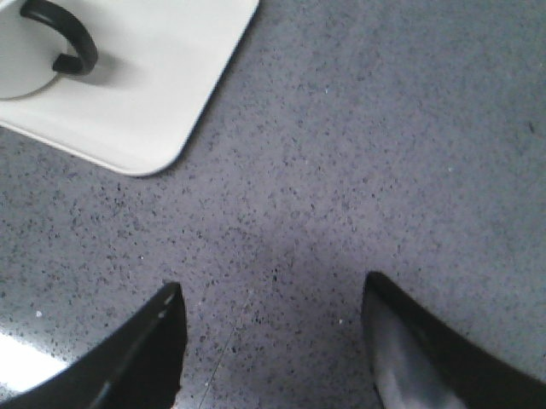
If a spotlight crossed the photo starting at the right edge, would it light the handle at (66, 20) before or after lighting the centre?
after

Cropping away the half of the image with the mug at (32, 48), which half would be kept, right or left?
right

